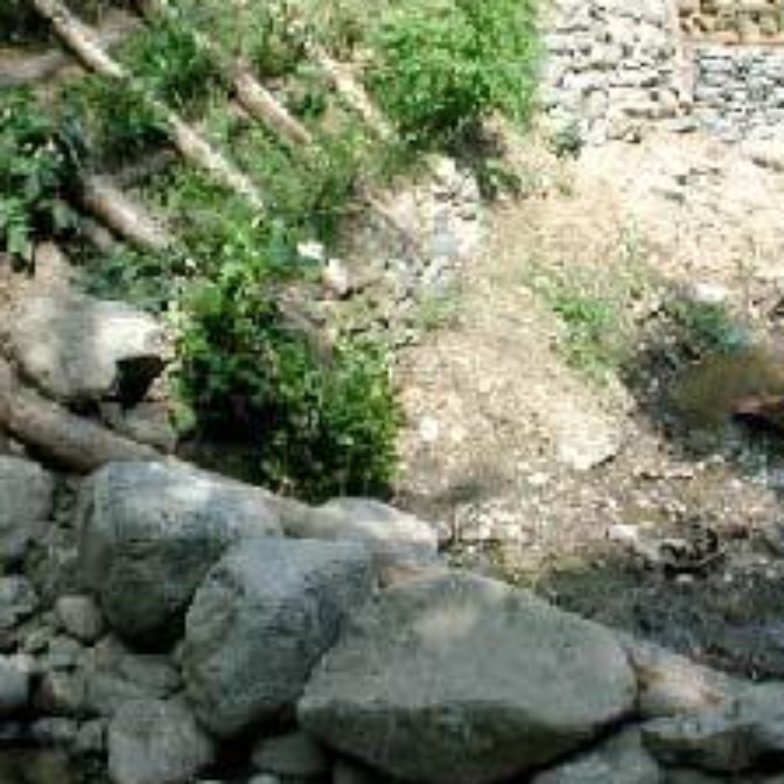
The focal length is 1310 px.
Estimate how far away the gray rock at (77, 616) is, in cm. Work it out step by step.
Opposite edges: (53, 616), (102, 617)
Actual size ~ 16.3 cm
Apparent size = sqrt((102 - 53)**2 + (617 - 616)**2) = 49 px
Depth = focal length * actual size / apparent size = 1310 * 16.3 / 49 = 435.8 cm
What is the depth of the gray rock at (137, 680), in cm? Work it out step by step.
Opposite edges: (85, 676), (179, 676)
Actual size ~ 29.7 cm
Apparent size = 179 - 85 = 94 px
Depth = focal length * actual size / apparent size = 1310 * 29.7 / 94 = 413.9 cm
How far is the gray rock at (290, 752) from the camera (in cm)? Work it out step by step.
Opposite edges: (254, 744), (330, 768)
Actual size ~ 22.8 cm
Apparent size = sqrt((330 - 254)**2 + (768 - 744)**2) = 80 px
Depth = focal length * actual size / apparent size = 1310 * 22.8 / 80 = 373.4 cm
